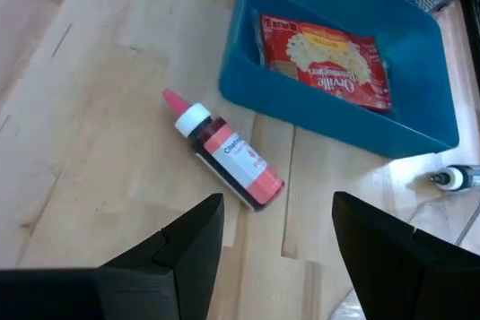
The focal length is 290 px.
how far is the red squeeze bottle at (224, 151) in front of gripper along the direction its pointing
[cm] The red squeeze bottle at (224, 151) is 11.0cm ahead.
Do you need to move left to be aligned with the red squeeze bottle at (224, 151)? yes
